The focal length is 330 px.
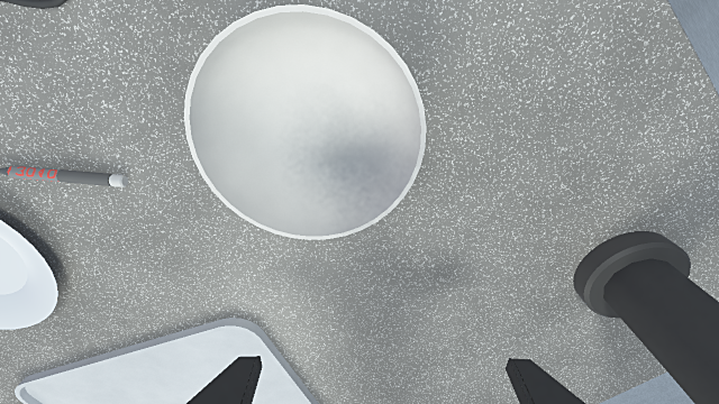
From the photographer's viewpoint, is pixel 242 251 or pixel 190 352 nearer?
pixel 242 251

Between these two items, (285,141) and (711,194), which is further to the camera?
(711,194)

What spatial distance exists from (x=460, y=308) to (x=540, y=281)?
81 millimetres

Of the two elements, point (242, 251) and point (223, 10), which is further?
point (242, 251)

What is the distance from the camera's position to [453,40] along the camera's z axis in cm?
21.6

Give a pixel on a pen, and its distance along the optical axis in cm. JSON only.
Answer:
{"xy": [65, 176], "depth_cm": 25.0}

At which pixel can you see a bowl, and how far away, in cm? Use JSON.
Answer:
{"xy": [305, 121], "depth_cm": 23.7}

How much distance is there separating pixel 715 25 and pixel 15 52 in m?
1.29

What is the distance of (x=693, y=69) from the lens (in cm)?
22.6

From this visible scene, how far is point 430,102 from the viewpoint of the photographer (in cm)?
23.5

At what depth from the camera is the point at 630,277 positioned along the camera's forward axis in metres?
0.28

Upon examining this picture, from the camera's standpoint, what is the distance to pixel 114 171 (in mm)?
258

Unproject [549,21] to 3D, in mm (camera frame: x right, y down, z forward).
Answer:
(122, -116, 211)

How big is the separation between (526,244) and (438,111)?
0.15 m

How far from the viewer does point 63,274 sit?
12.15 inches

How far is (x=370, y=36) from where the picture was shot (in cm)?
17.4

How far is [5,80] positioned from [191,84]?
0.512 ft

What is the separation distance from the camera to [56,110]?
235mm

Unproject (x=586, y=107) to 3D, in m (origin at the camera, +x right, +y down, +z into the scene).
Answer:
(0.164, -0.068, 0.238)
